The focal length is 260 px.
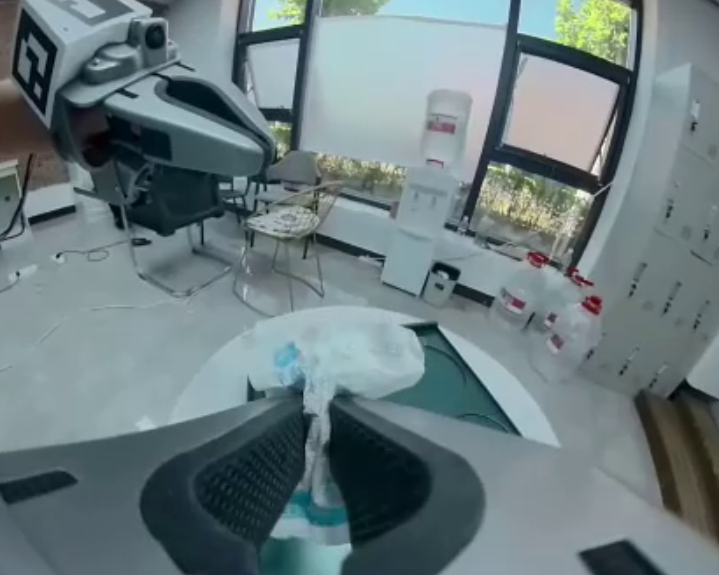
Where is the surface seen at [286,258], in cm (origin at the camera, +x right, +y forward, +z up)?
(-61.1, 216.5, 24.1)

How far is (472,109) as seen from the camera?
1.896 metres

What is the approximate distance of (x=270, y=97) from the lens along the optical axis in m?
2.476

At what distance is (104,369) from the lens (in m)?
0.903

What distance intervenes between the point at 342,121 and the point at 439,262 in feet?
5.369

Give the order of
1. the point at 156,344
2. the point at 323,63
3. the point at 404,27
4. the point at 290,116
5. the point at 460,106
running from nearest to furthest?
1. the point at 156,344
2. the point at 460,106
3. the point at 404,27
4. the point at 323,63
5. the point at 290,116

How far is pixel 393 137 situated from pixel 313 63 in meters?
1.165

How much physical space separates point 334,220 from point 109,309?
1.937 meters

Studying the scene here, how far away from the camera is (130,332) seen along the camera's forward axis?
44.41 inches

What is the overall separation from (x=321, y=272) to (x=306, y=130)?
162.1 centimetres

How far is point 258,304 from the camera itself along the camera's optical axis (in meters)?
1.607

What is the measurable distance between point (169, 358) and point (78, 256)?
1.573 m

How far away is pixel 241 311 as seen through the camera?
1519 millimetres

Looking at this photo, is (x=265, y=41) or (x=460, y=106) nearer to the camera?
(x=460, y=106)

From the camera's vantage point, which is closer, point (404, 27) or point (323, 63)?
point (404, 27)

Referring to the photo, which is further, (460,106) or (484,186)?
(484,186)

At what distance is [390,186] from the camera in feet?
8.299

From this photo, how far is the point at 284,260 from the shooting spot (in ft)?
7.055

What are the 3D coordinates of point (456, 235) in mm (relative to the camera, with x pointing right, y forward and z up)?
(838, 2224, 428)

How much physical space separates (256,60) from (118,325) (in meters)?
3.151

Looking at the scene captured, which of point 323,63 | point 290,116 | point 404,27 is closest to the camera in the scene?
point 404,27

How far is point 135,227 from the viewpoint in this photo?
2065mm

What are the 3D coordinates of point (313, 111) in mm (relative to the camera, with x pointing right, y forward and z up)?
(-431, 2371, 1825)
